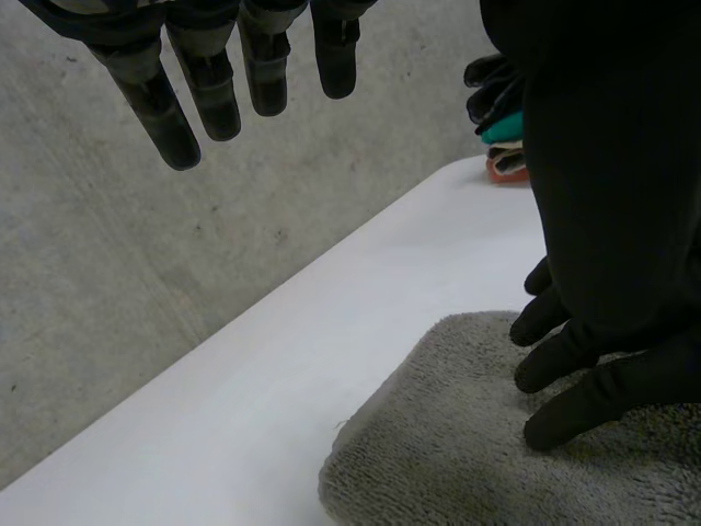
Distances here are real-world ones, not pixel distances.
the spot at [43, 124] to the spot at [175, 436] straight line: 43 centimeters
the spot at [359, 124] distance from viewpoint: 83 centimeters
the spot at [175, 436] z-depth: 44 centimeters
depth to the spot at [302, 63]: 76 centimeters
